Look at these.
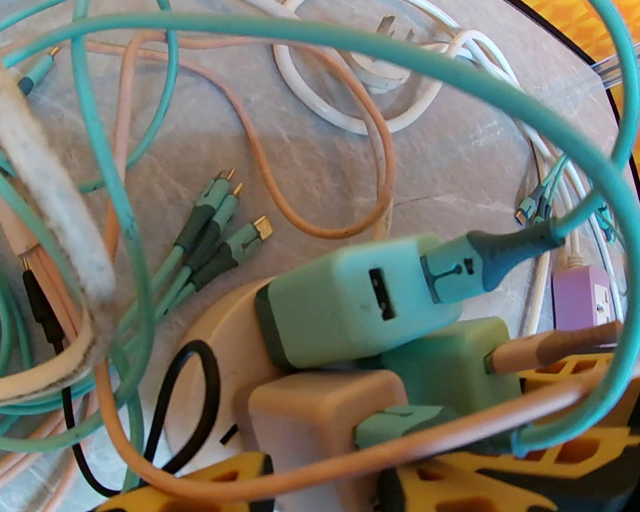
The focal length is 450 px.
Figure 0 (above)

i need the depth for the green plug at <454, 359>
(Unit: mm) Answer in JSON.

{"result_mm": 117}

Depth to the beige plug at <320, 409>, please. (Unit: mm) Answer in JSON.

{"result_mm": 89}

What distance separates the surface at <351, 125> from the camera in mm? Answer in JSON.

{"result_mm": 210}

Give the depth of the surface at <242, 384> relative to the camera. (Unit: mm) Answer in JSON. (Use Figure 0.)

{"result_mm": 123}

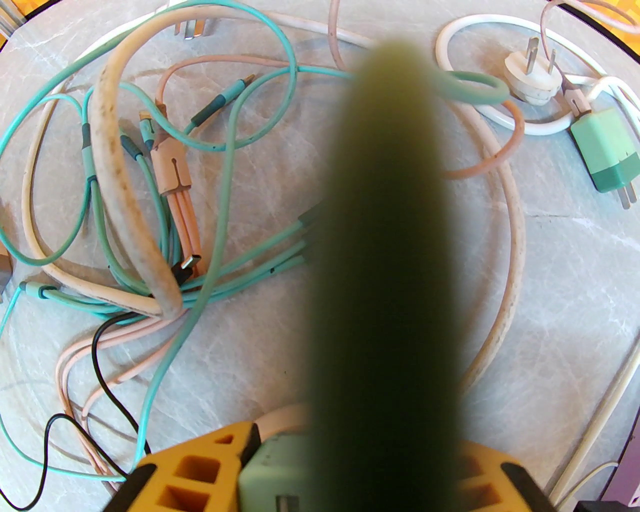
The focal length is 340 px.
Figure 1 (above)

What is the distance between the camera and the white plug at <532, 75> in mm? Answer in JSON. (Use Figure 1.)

{"result_mm": 123}

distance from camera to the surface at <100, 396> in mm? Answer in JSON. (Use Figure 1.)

{"result_mm": 136}

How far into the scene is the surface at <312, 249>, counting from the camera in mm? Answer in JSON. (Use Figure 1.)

{"result_mm": 141}

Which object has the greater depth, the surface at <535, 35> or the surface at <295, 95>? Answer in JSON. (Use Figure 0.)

{"result": "surface at <535, 35>"}

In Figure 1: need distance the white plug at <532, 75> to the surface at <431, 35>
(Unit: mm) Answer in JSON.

{"result_mm": 68}

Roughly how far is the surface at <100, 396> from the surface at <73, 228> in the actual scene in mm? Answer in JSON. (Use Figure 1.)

{"result_mm": 91}

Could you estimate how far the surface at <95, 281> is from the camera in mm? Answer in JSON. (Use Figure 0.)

{"result_mm": 65}

